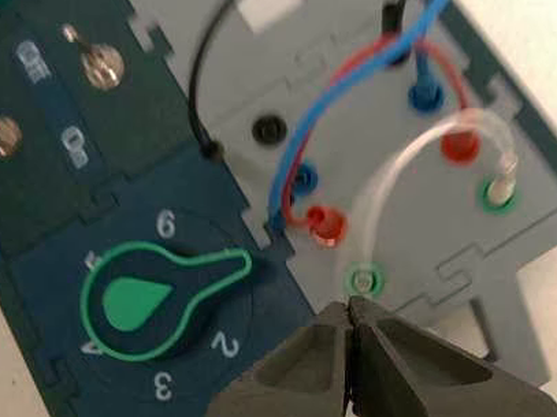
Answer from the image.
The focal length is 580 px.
Q1. How far is the knob at column 148, row 302 from where the picture was taken?
A1. 0.206 m.

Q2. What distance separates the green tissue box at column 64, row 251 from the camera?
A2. No green tissue box in view, so I can't say.

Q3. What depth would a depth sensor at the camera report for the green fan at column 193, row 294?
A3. This image doesn't seem to have a green fan in it.

Q4. distance from point column 422, row 84 to point column 119, row 137?
A4. 0.124 m.

